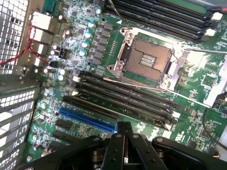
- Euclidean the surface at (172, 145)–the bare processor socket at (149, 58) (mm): 133
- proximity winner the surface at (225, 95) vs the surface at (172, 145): surface at (172, 145)
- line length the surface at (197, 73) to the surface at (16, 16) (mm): 241
